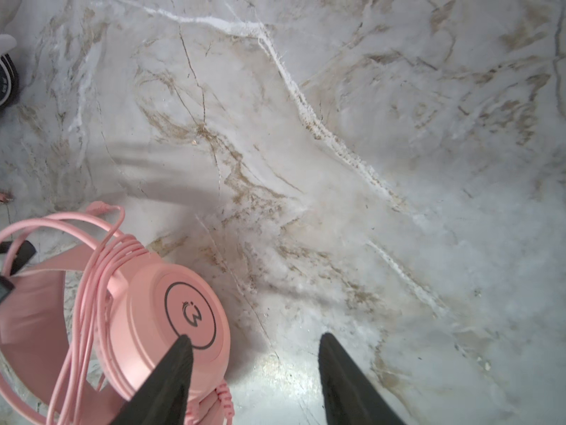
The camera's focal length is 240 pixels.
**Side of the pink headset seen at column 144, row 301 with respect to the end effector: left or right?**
left

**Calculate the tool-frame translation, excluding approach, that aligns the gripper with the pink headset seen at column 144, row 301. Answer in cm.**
7.0 cm left, 3.0 cm down

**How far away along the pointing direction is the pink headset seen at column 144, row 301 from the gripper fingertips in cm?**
~5.1 cm

